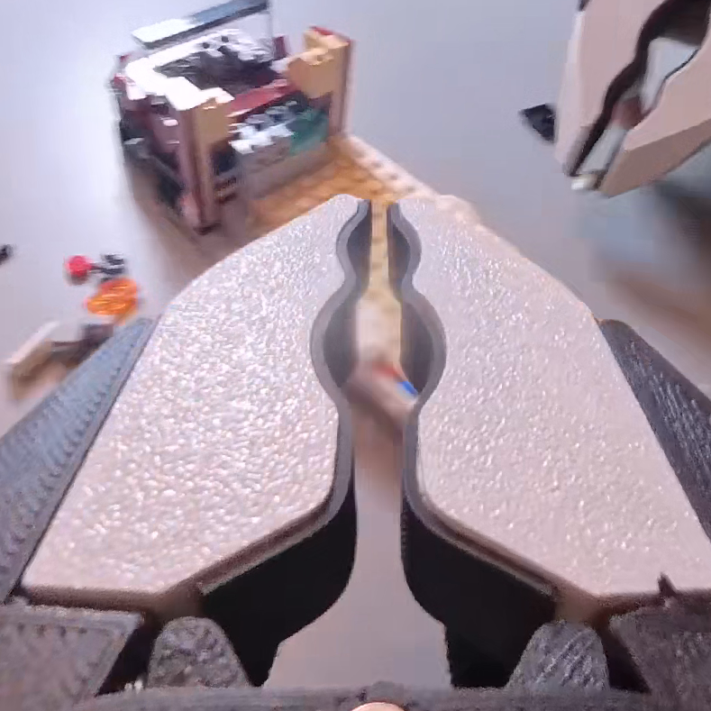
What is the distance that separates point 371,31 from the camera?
34.2 cm

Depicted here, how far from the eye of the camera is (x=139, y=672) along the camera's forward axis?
6.5cm

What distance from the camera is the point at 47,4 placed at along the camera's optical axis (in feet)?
1.097

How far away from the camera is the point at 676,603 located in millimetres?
66

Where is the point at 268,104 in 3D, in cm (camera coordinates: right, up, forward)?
(-2.9, 8.5, 23.3)

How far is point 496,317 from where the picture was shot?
9.6 centimetres

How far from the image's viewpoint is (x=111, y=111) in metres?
0.290

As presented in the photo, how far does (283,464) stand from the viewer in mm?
78

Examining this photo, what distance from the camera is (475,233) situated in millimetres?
112

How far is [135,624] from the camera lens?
6.6cm

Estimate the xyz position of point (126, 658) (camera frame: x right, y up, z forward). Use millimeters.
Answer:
(-19, -24, 64)
